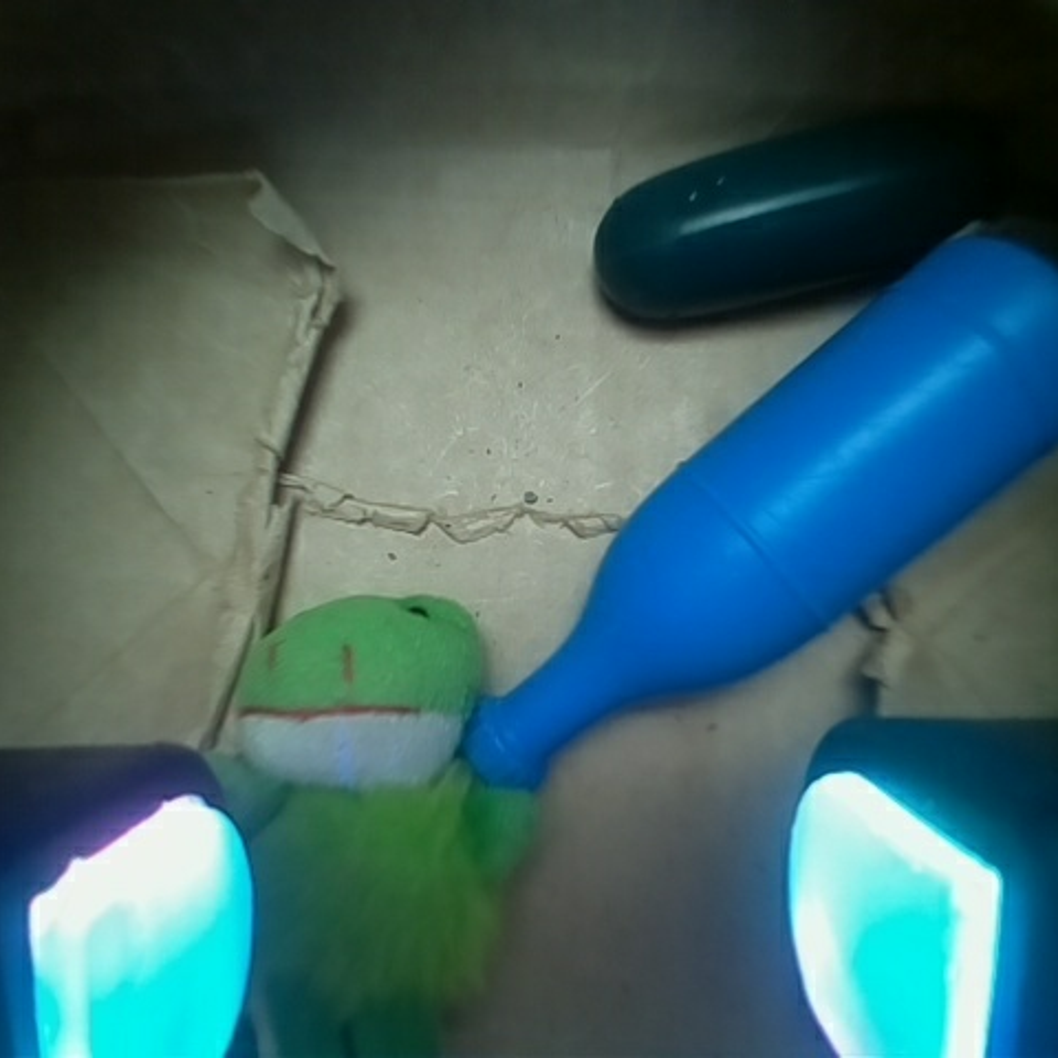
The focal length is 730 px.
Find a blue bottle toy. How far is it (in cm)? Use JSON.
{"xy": [979, 362], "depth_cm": 9.3}
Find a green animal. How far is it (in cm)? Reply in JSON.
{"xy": [386, 854], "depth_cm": 9.8}
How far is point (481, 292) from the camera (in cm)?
13.7
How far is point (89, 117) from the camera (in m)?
0.14
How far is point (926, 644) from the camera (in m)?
0.12
